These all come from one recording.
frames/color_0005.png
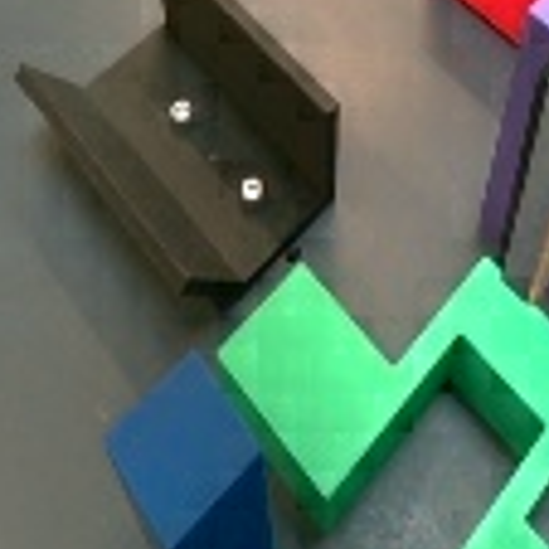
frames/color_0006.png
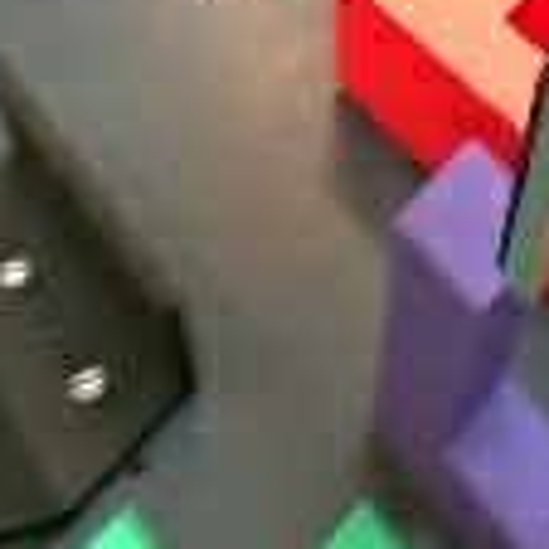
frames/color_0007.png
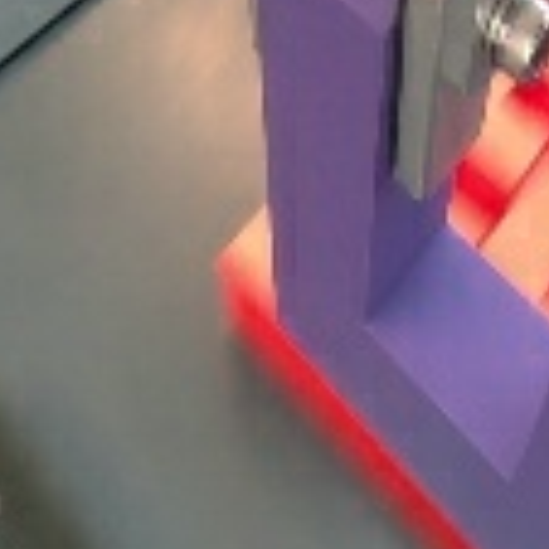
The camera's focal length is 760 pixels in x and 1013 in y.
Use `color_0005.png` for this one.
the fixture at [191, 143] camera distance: 36.1 cm.
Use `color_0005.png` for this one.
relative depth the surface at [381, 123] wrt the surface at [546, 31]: 11.4 cm.
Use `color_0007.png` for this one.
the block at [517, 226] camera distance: 40.3 cm.
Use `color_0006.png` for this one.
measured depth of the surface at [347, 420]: 28.3 cm.
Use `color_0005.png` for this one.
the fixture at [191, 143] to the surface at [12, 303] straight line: 9.7 cm.
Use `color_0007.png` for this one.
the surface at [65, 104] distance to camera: 50.8 cm.
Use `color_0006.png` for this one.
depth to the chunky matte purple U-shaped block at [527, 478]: 23.4 cm.
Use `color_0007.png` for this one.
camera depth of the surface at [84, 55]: 52.5 cm.
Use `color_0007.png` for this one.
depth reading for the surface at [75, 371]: 43.0 cm.
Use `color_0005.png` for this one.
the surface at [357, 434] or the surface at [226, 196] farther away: The surface at [226, 196].
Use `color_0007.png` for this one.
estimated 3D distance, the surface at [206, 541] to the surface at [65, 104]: 24.3 cm.
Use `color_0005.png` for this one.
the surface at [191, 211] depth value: 34.5 cm.
